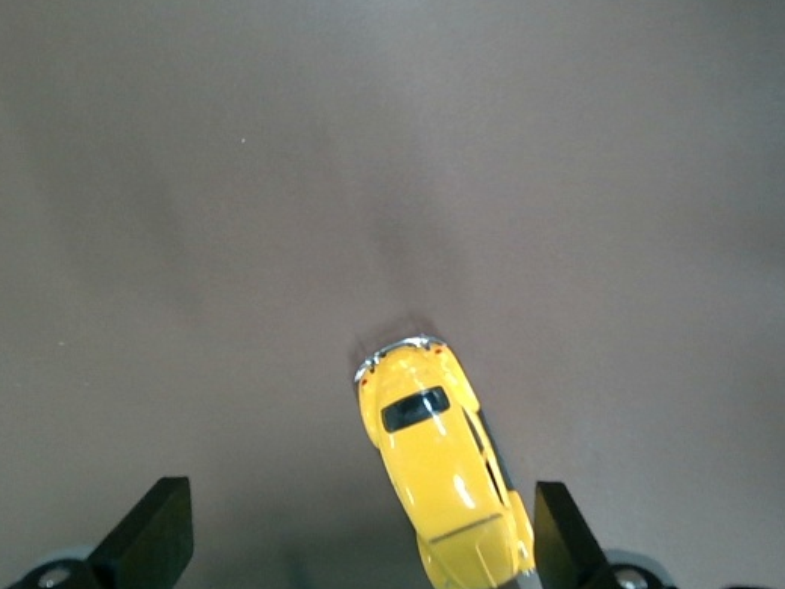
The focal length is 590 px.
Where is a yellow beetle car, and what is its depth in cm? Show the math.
Position in the image: (424, 423)
Opposite edges: (392, 345), (495, 587)
Span in the image = √((495 - 392)² + (587 - 345)²) = 263 px
Real span ≈ 10.4 cm
Depth = focal length · real span / span in the image = 590 · 10.4 / 263 = 23.3 cm
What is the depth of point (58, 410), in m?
0.255
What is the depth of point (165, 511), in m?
0.134
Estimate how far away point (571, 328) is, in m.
0.251
